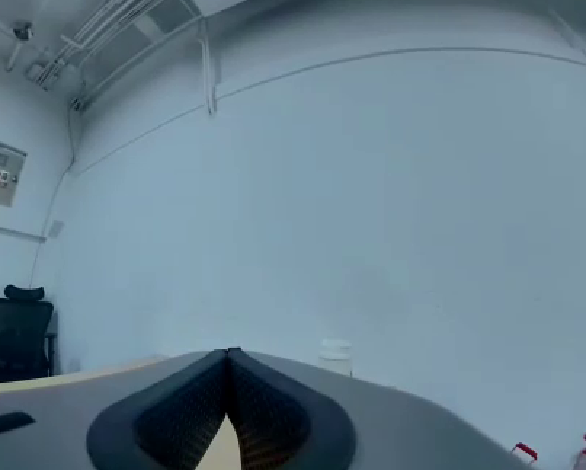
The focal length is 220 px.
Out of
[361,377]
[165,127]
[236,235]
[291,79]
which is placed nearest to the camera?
[361,377]

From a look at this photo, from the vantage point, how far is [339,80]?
0.961m

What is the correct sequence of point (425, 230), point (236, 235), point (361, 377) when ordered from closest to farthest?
point (361, 377), point (425, 230), point (236, 235)

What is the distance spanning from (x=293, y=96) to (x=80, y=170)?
6.216ft

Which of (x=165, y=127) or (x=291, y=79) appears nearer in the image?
(x=291, y=79)

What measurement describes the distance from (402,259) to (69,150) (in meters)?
2.778

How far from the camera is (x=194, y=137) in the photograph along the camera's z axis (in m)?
1.070

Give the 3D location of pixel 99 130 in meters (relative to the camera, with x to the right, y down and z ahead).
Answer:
(-1.683, -1.012, 1.395)

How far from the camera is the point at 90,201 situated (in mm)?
1196

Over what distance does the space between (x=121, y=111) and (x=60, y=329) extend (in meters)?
1.933

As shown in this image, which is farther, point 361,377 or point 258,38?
point 258,38

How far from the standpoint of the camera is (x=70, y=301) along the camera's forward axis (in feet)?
3.378

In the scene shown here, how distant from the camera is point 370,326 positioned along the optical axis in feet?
2.360

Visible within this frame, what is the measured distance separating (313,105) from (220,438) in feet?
3.968

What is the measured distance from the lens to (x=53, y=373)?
0.691m

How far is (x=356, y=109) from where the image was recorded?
0.908 m

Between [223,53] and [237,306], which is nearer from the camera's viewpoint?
[237,306]

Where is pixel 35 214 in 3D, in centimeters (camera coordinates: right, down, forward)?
(-216.8, -21.2, 107.1)

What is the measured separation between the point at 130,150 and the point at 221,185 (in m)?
0.898

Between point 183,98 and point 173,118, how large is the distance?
16.6 cm

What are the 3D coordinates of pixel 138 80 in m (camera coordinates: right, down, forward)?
(-1.246, -1.406, 1.392)

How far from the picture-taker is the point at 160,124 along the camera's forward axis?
117.5 centimetres

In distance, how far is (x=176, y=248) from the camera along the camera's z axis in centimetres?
93.6
